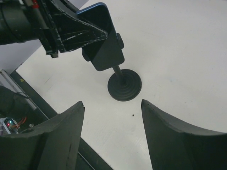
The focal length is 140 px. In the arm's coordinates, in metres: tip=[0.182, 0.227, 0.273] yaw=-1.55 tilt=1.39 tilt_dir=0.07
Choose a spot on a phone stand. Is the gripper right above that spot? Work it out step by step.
Phone stand: pixel (124, 85)
Spot straight below the gripper: (138, 138)
Gap right in the picture ≈ -0.028 m
Gap up in the picture ≈ 0.157 m
Picture right, in the arm's axes = (cos(yaw), sin(yaw)) = (cos(-1.55), sin(-1.55)) = (0.021, -1.000)
Picture up, in the arm's axes = (-sin(yaw), cos(yaw)) = (1.000, 0.021)
Move = gap right × picture right + gap up × picture up = -0.028 × (0.021, -1.000) + 0.157 × (1.000, 0.021) = (0.156, 0.031) m
Target = tip + move = (0.182, 0.227) + (0.156, 0.031) = (0.338, 0.258) m
Distance to move = √(0.156² + 0.031²) = 0.159 m
Lined up (within 0.02 m)? 0.159 ≥ 0.02, so no
